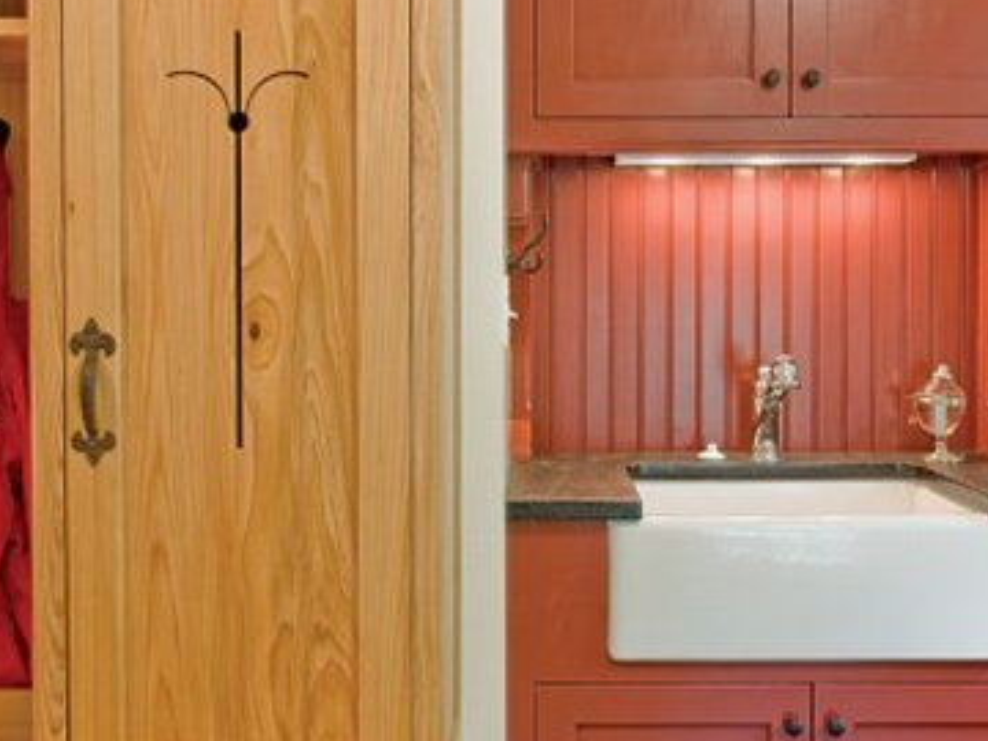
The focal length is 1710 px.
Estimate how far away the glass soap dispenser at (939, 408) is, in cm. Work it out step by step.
Opposite edges: (939, 364), (939, 465)
Physical size ≈ 20.0 cm
Size in pixels = 465 - 364 = 101 px
Distance = focal length · physical size / size in pixels = 1710 · 20.0 / 101 = 338.6 cm
